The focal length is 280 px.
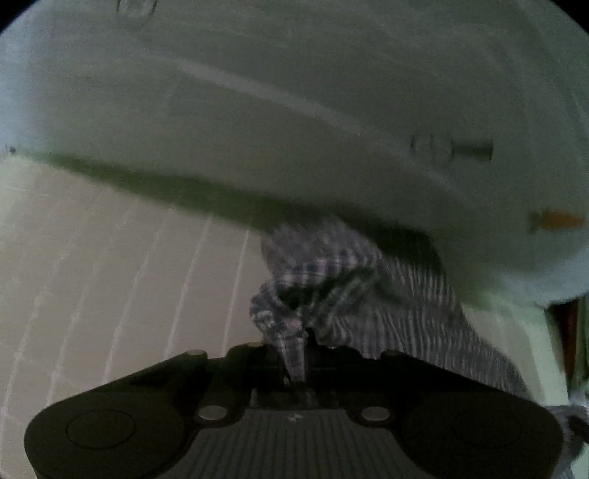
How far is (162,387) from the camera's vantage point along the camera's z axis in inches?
2.66

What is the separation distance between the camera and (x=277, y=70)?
0.463 ft

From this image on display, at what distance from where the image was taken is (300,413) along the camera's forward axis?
6.1 centimetres

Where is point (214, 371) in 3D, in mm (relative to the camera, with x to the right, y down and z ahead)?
(-27, 34, 82)

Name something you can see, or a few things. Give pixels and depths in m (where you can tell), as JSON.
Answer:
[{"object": "large pale quilt", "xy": [294, 110], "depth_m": 0.165}, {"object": "blue-and-white checked shirt", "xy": [416, 324]}, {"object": "beige striped sheet", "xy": [110, 276], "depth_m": 0.183}]

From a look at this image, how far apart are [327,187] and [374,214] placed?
55mm

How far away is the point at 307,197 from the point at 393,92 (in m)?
0.12

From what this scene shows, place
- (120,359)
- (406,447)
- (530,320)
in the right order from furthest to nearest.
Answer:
1. (530,320)
2. (120,359)
3. (406,447)

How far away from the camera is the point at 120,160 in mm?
213

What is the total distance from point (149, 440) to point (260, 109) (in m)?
0.19

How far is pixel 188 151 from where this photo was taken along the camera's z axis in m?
0.20

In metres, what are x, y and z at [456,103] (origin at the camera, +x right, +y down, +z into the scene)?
(0.105, -0.109, 0.138)

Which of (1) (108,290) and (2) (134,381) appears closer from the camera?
(2) (134,381)

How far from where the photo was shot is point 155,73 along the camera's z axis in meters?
0.14

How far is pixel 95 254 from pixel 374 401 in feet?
0.76

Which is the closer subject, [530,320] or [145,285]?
[145,285]

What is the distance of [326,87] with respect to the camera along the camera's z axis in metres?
0.15

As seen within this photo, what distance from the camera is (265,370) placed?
0.294 ft
